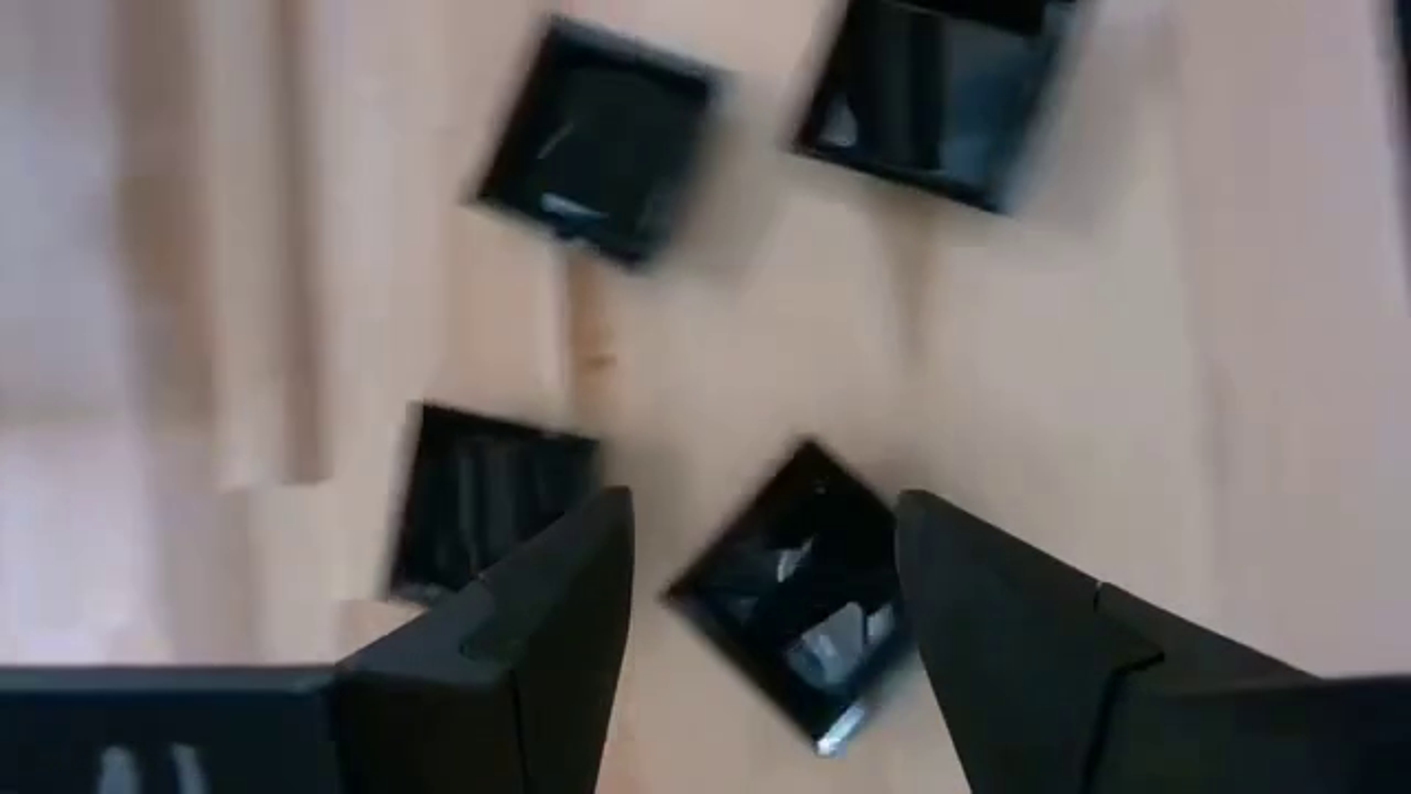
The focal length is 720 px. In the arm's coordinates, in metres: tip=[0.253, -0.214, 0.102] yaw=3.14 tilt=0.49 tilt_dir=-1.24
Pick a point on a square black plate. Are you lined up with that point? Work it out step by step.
Square black plate: at (799, 587)
Where the gripper would land: (804, 506)
Gap right in the picture ≈ -0.002 m
Gap up in the picture ≈ -0.023 m
Picture right, in the arm's axes = (cos(yaw), sin(yaw)) = (cos(3.14), sin(3.14)) = (-1.000, 0.002)
Picture up, in the arm's axes = (-sin(yaw), cos(yaw)) = (-0.002, -1.000)
Move = gap right · picture right + gap up · picture up = -0.002 · (-1.000, 0.002) + (-0.023) · (-0.002, -1.000) = (0.002, 0.023) m
New position = tip + move = (0.253, -0.214) + (0.002, 0.023) = (0.255, -0.191) m
Length of the move = √(0.002² + 0.023²) = 0.023 m
Lined up (within 0.02 m)? 0.023 ≥ 0.02, so no
